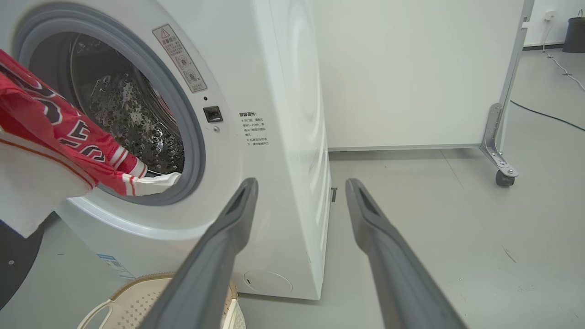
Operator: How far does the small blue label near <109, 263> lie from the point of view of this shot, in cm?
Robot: about 54.9 cm
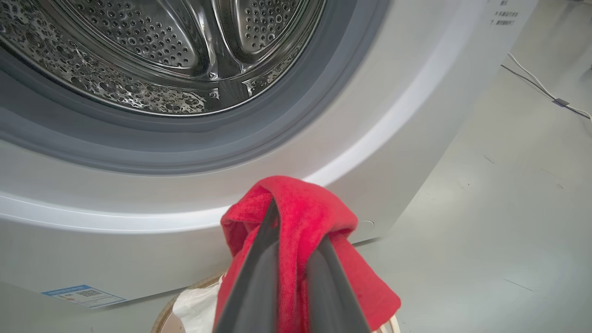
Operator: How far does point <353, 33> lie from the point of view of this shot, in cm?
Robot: about 16.7 cm
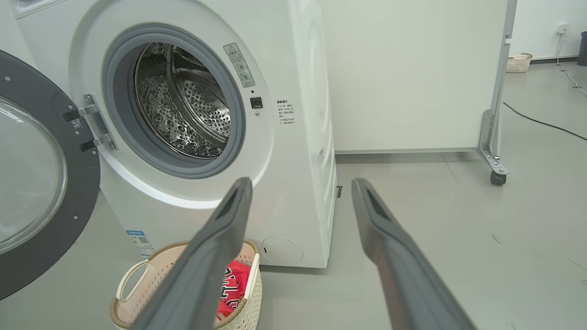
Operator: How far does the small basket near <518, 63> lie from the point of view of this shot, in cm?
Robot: about 210.2 cm
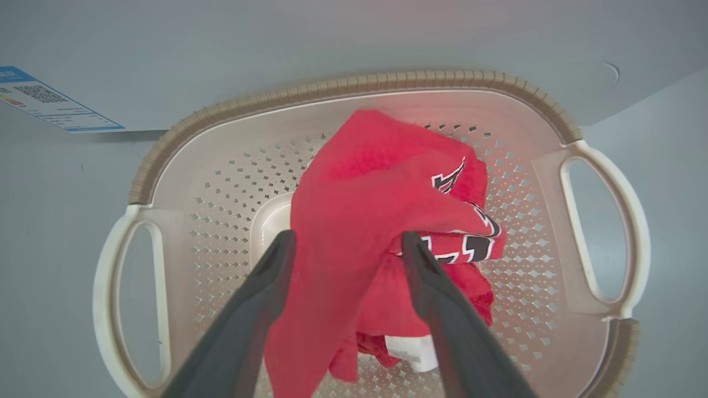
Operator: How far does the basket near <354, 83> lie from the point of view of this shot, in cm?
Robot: about 14.6 cm
